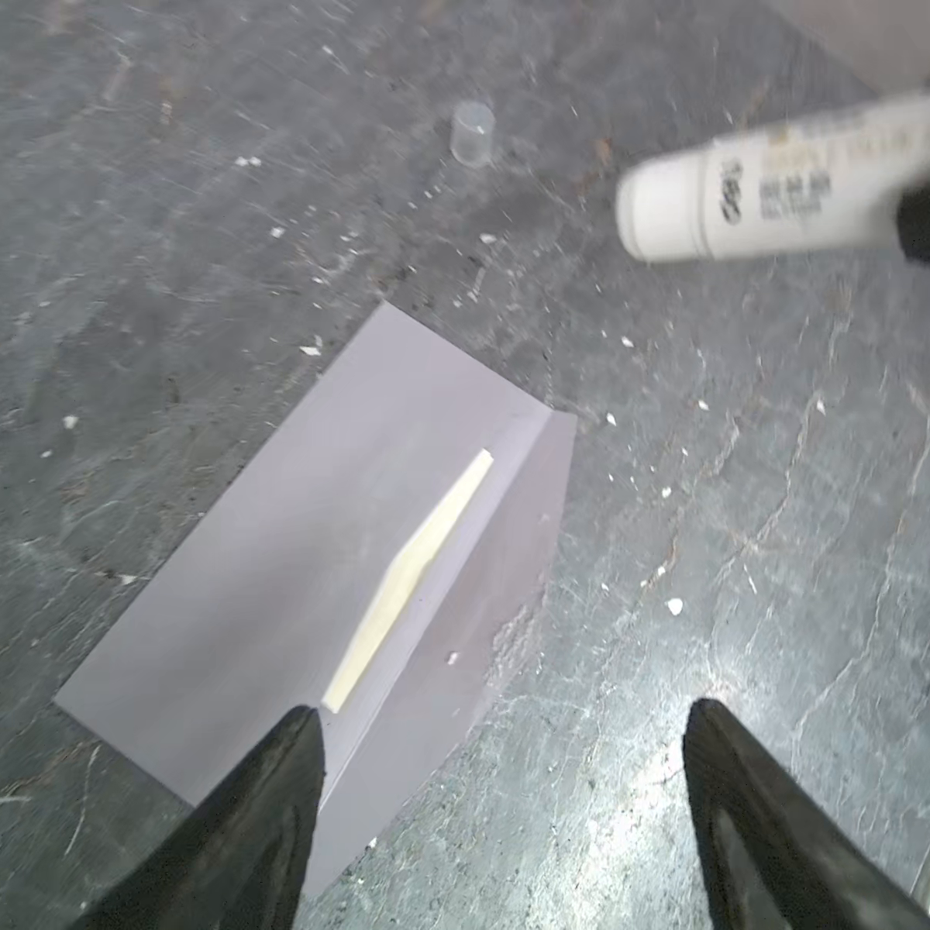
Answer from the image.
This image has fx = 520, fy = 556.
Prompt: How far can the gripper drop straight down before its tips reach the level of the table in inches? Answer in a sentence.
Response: To bring its tips level with the table, the hand must descend 5.8 in.

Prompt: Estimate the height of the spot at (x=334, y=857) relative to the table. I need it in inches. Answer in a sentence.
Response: Relative to the table, the height of the spot at (x=334, y=857) is 0.0 in.

